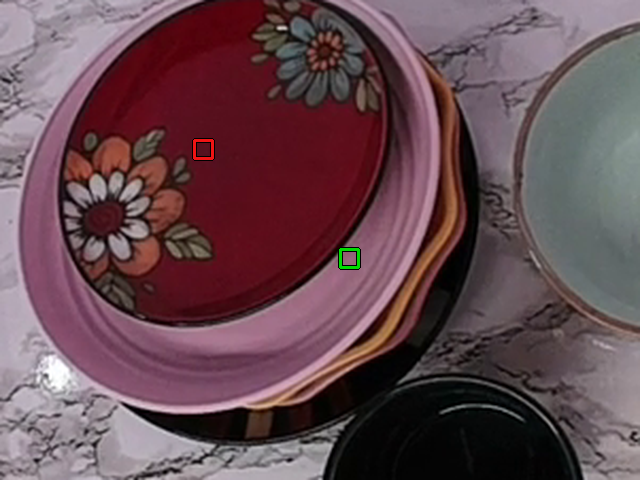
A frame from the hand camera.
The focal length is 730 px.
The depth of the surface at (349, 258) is 26.8cm.
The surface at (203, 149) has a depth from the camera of 32.1cm.
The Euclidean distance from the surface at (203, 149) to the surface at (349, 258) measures 9.4cm.
